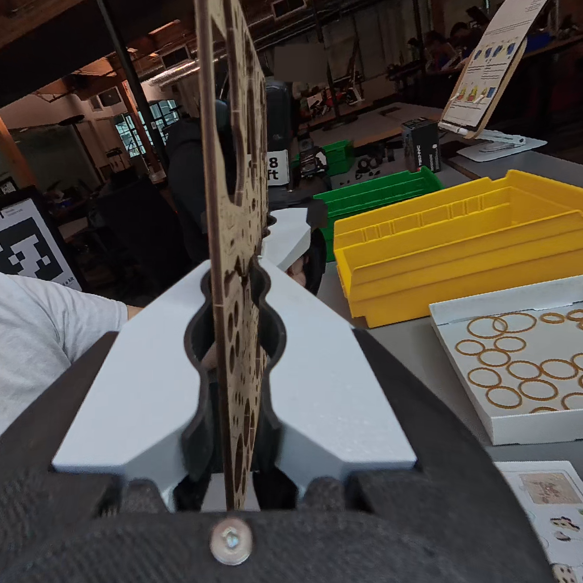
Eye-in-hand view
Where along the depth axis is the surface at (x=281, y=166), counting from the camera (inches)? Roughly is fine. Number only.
12

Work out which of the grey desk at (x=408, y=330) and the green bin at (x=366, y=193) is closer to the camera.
grey desk

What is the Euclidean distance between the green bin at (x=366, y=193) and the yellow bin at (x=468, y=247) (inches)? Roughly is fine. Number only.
18

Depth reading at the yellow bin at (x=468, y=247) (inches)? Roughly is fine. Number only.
18

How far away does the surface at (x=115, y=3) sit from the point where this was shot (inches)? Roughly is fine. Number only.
166

